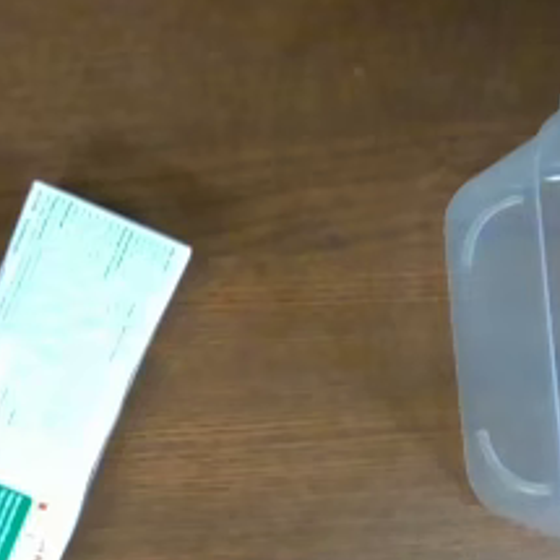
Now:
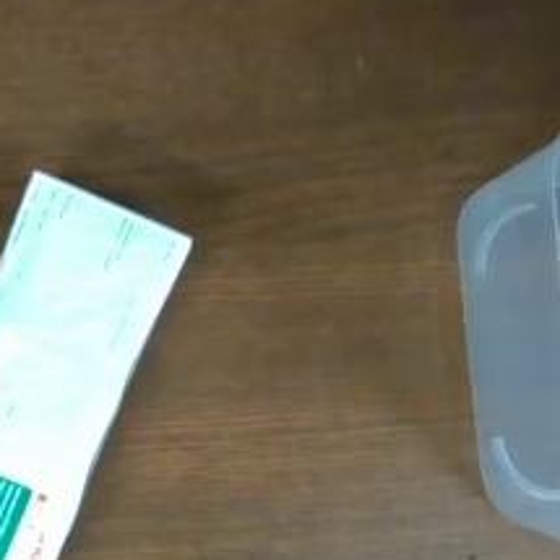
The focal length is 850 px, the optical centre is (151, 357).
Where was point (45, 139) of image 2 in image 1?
[45, 148]
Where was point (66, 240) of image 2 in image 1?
[66, 250]
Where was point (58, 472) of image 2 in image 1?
[57, 481]
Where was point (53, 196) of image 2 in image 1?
[53, 205]
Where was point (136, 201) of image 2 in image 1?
[135, 211]
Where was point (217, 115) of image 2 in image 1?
[216, 125]
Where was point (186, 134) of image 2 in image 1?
[185, 143]
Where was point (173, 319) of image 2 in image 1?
[172, 327]
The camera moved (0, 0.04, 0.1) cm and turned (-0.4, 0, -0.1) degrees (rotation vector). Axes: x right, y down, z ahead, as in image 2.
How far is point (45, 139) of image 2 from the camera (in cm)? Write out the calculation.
In image 1: (45, 148)
Lens distortion: small
With the camera's turn undone = (45, 148) rotated by (0.4, 0, 0.1) degrees = (45, 142)
Parallax in y = 142 - 139 = 3 px, too small to triangulate
Depth ≈ 27.6 cm
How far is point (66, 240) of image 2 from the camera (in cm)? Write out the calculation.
In image 1: (66, 250)
Lens distortion: small
With the camera's turn undone = (66, 250) rotated by (0.4, 0, 0.1) degrees = (66, 244)
Parallax in y = 244 - 240 = 4 px, too small to triangulate
Depth ≈ 24.3 cm
